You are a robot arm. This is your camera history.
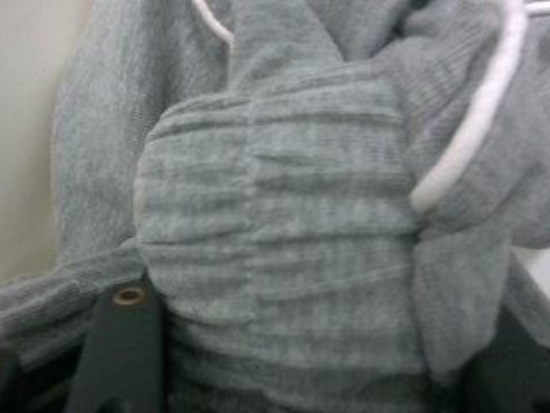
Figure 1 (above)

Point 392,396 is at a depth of 0.063 m.
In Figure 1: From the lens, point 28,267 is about 0.133 m away.
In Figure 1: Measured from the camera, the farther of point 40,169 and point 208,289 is point 40,169.
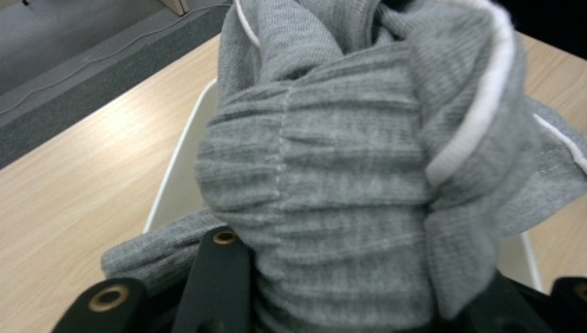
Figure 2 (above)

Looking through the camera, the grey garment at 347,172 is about 0.063 m away.
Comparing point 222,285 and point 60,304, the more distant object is point 60,304.
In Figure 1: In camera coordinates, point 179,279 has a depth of 0.070 m.
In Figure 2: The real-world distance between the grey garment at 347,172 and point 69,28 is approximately 2.068 m.
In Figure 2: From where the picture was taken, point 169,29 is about 1.527 m away.
